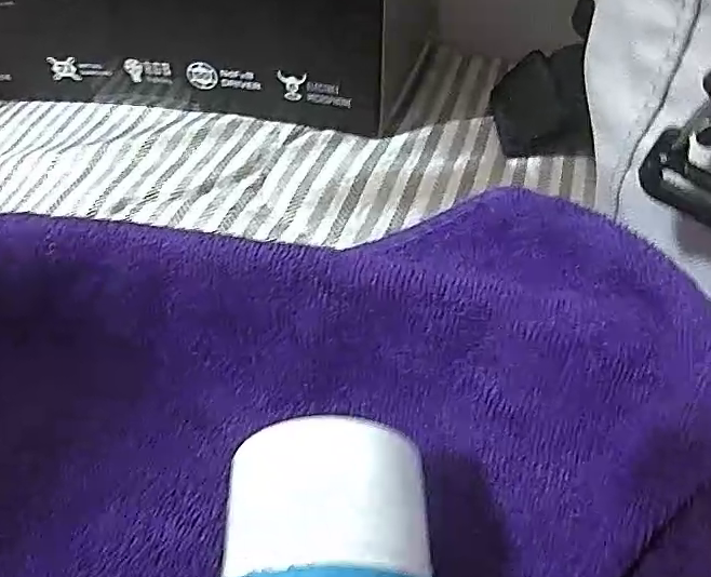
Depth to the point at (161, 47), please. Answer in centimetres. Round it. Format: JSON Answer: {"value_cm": 23}
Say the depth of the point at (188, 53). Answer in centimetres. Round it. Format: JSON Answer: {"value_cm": 23}
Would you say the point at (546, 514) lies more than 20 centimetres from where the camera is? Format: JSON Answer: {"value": false}
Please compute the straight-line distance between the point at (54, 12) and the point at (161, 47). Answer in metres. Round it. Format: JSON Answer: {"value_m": 0.05}
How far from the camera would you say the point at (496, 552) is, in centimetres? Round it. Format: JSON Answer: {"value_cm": 12}
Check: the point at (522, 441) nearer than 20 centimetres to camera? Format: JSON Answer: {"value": true}
